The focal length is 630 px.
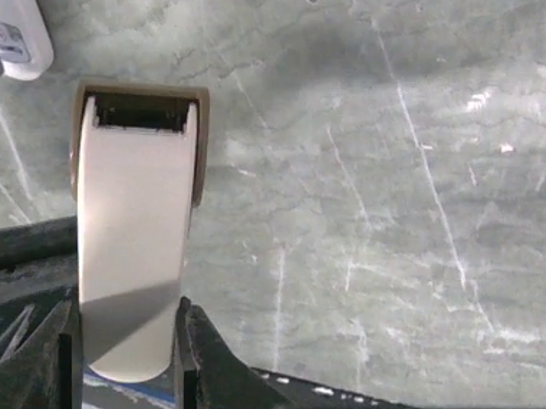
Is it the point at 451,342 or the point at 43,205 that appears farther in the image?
the point at 43,205

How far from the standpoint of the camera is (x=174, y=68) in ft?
0.604

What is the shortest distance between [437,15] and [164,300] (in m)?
0.084

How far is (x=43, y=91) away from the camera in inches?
8.64

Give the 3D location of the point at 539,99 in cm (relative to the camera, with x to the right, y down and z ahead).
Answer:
(5.6, -2.2, 14.6)

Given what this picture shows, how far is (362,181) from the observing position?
18.4 centimetres

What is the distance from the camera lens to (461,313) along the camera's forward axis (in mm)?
206

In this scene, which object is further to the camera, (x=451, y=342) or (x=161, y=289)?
(x=451, y=342)

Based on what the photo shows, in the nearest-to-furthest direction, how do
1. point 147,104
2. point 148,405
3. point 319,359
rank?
1. point 147,104
2. point 319,359
3. point 148,405

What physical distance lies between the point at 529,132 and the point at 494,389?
0.111m

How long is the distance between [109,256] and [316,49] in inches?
2.90

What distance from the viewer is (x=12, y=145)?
256 millimetres

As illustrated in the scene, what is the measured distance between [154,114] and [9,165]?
173 millimetres

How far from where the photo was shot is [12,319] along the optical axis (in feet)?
0.551

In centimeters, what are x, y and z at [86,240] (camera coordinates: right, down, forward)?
(-3.8, 0.7, 12.4)

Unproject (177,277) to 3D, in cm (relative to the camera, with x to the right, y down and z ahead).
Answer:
(-2.1, 1.6, 13.2)

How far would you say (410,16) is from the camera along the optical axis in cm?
14.4

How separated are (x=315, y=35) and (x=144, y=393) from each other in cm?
30.1

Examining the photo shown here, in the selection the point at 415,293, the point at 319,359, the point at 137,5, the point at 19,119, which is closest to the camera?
the point at 137,5

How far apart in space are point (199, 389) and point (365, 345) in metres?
0.166

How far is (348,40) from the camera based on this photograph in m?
0.154

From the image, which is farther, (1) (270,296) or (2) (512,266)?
(1) (270,296)

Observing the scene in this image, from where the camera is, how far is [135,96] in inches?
4.88
